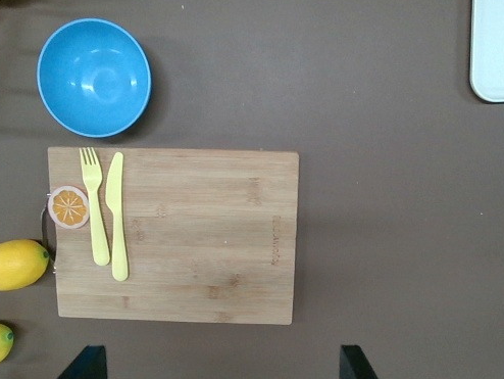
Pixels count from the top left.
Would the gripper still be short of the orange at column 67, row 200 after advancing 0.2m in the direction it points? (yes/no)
Yes

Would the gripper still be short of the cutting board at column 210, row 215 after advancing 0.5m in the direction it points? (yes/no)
No

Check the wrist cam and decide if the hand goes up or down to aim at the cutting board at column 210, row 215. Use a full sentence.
Aiming the end effector at the cutting board at column 210, row 215 requires, in the camera image, a move up.

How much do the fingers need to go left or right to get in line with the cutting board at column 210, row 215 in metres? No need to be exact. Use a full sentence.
Measured left/right from the fingertips, the cutting board at column 210, row 215 sits 0.04m to the left.

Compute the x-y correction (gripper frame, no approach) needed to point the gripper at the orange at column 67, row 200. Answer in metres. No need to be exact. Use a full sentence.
Lining the jaws up with the orange at column 67, row 200 requires a translation of 0.23m to the left and 0.04m up.

